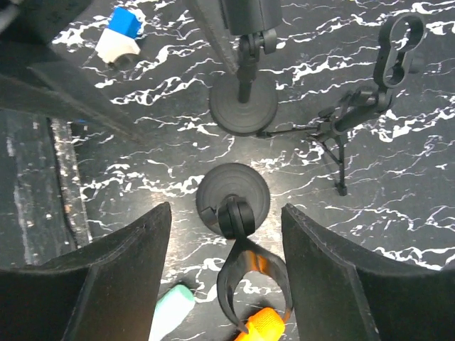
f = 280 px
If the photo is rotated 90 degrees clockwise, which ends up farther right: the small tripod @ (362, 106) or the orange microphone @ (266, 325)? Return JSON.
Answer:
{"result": "the small tripod"}
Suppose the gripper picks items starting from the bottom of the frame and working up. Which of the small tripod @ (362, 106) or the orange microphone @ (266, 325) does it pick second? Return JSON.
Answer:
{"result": "the small tripod"}
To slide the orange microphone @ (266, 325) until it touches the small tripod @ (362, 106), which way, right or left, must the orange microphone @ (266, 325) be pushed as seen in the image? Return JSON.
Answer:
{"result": "right"}
